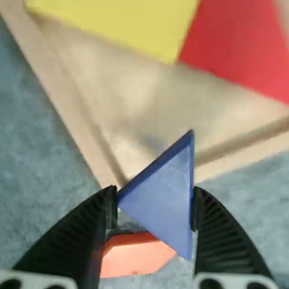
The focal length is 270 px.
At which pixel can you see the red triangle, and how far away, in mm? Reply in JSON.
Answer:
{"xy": [244, 50], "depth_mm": 122}

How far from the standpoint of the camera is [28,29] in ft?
0.395

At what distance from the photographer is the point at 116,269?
16.6 cm

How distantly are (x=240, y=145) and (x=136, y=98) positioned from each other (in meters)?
0.060

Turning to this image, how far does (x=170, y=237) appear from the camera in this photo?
0.394 ft

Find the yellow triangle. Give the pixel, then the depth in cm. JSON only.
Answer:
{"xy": [121, 20], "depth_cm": 11.8}

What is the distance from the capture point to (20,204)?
161mm

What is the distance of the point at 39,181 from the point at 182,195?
0.286 feet

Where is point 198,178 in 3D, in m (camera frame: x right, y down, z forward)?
(0.029, 0.018, 0.145)

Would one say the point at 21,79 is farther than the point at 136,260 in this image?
No

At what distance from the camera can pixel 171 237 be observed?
12.0cm

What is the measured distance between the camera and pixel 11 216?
0.164 meters

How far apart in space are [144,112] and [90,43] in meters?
0.042

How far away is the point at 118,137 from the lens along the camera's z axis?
0.474 feet

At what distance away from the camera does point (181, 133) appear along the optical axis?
0.472 ft

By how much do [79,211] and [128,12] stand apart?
0.279 feet

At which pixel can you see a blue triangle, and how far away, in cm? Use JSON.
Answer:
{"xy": [166, 194], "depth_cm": 11.2}

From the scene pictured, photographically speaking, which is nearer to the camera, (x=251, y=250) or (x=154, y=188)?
(x=251, y=250)

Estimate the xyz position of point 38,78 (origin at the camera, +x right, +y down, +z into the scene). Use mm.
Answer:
(-49, -31, 128)

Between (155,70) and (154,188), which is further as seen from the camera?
(155,70)
